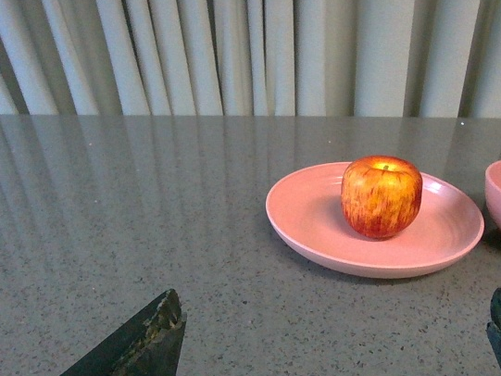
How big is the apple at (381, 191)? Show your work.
True span ≈ 7.3 cm
Edges: (381, 156), (381, 238)
Span in pixels = 238 − 156 = 82 px
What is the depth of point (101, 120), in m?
0.692
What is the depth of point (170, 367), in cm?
9.1
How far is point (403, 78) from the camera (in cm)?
68.0
